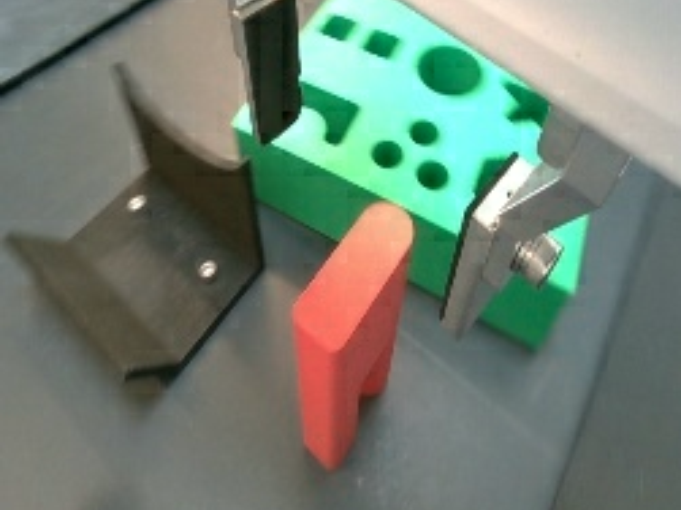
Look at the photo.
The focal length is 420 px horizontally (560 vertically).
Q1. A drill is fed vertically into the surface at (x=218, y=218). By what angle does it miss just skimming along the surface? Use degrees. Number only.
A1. 0

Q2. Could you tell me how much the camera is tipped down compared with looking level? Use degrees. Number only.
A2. 50

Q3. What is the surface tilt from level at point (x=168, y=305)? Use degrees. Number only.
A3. 0

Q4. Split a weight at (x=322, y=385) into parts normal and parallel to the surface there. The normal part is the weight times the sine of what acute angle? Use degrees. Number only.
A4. 0

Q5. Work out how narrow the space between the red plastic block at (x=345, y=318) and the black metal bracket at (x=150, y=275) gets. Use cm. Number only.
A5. 8.1

